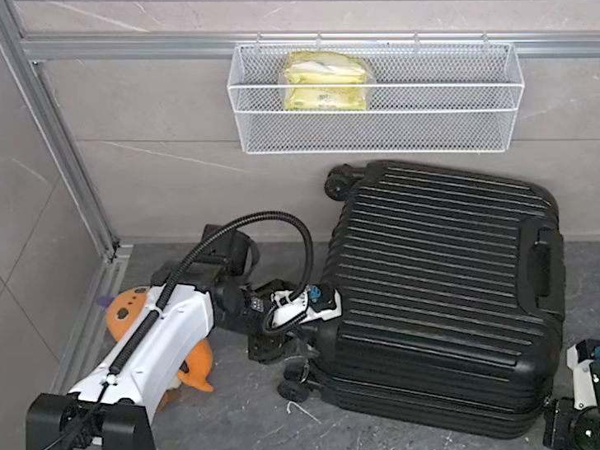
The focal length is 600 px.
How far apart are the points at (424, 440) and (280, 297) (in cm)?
35.7
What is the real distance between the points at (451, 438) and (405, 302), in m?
0.254
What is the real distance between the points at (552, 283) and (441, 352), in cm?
21.8
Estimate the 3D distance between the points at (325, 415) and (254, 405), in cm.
12.1
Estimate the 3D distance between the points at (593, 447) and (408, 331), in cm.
27.4
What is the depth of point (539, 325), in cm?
85.3
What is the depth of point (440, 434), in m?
0.958
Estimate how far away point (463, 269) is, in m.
0.920
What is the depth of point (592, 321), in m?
1.103
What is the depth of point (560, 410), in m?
0.772
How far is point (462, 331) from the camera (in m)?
0.834
